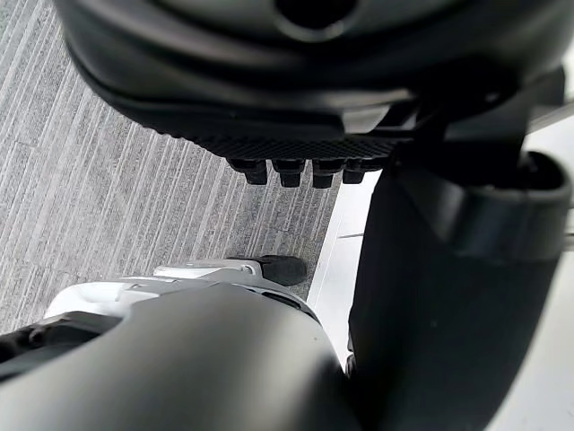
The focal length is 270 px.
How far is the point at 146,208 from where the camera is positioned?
1.906 feet

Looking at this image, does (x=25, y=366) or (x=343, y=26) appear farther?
(x=25, y=366)

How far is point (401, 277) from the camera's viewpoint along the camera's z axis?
49mm

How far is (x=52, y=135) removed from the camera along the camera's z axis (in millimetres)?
554

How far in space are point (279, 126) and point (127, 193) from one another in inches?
25.23

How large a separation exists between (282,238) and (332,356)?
21.67 inches

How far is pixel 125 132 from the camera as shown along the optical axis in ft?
1.886

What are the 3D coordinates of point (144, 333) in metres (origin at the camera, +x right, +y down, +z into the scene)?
(-0.044, 0.029, 0.074)

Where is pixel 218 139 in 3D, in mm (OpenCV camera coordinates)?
(-20, -22, 65)

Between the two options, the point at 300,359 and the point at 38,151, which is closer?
the point at 300,359

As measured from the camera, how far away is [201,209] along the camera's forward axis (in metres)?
0.597

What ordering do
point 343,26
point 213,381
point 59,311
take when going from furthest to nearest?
point 59,311 > point 213,381 > point 343,26

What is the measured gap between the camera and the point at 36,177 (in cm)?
55.0

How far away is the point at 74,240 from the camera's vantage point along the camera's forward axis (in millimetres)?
555

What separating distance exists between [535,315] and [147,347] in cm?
8.4

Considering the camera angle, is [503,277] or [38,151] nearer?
[503,277]

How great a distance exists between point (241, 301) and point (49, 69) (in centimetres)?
78.2

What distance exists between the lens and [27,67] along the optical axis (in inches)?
21.38

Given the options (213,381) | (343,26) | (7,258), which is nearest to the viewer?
(343,26)

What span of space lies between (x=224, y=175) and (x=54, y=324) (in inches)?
20.59

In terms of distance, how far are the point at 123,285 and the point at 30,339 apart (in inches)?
2.92

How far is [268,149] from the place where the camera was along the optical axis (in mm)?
72

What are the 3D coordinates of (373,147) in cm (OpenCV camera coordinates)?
(1.7, -1.9, 6.3)
